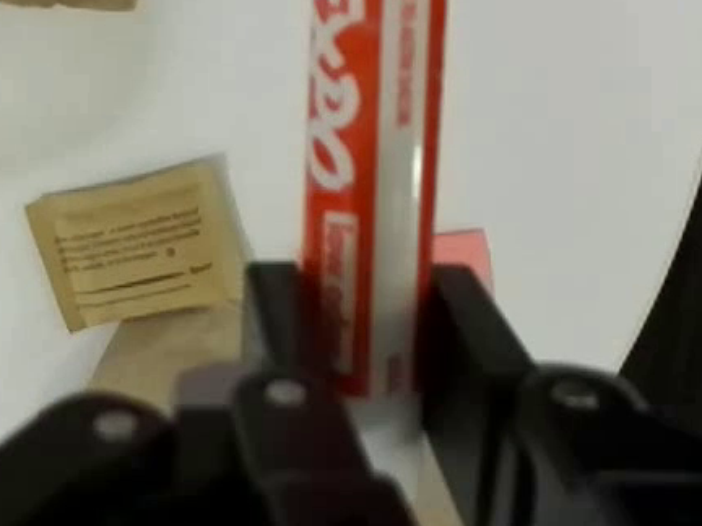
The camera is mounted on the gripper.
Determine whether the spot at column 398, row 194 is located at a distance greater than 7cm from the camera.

Yes

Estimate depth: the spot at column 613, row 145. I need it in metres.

0.399

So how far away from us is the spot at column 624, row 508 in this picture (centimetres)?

10.6

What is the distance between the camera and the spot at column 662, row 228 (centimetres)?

41.0

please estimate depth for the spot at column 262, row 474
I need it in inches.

4.3

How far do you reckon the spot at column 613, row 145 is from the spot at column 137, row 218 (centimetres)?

15.3

